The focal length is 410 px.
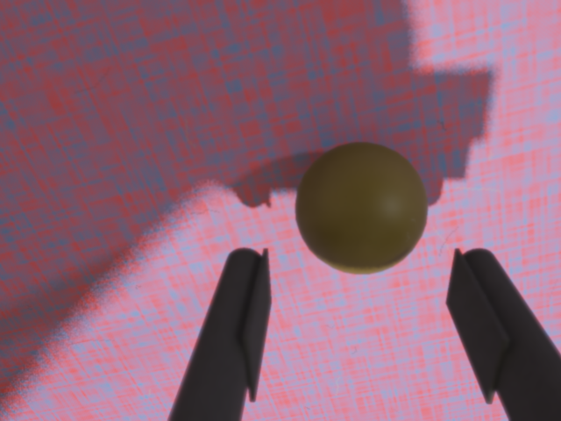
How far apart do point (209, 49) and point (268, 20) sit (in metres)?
0.020

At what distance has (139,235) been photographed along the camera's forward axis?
0.159m

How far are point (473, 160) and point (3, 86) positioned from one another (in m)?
0.154

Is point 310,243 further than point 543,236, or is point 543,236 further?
point 543,236

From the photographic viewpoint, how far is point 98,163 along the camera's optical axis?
0.483 feet

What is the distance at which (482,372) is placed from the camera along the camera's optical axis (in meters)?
0.084

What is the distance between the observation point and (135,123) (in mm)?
140

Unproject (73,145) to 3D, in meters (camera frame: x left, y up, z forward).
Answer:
(0.069, 0.022, 0.145)

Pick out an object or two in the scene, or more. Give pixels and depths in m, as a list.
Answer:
- ball (361, 208): 0.105 m

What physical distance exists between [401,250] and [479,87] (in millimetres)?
59

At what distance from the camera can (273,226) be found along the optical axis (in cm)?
15.2

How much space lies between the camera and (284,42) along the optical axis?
4.92 inches

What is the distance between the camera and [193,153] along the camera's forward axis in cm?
14.3

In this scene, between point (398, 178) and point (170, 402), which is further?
point (170, 402)

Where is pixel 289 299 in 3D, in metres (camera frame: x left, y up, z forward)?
(-0.004, -0.036, 0.166)

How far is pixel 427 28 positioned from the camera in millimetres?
119

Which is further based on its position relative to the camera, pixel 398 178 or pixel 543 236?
pixel 543 236

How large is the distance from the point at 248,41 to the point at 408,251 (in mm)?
78
